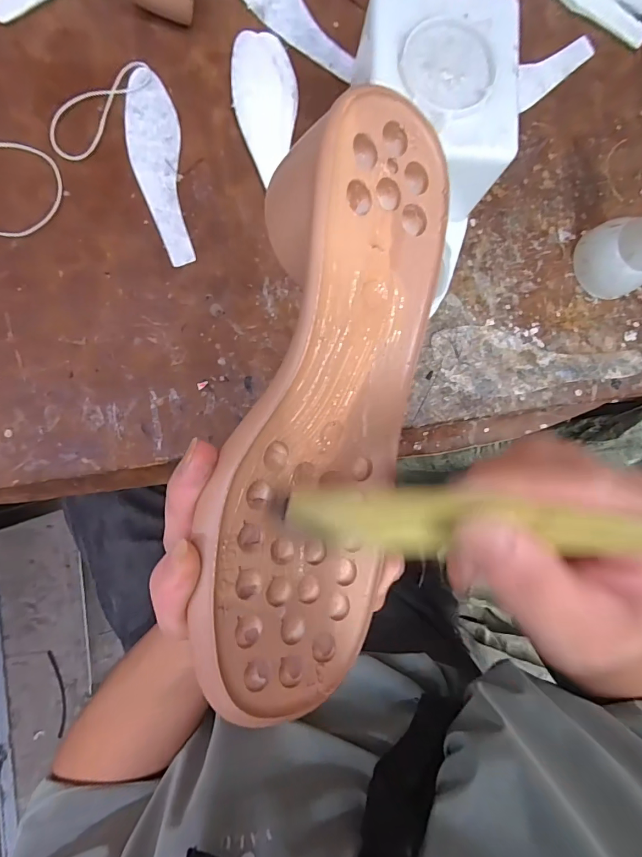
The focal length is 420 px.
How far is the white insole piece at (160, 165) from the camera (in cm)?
35.6
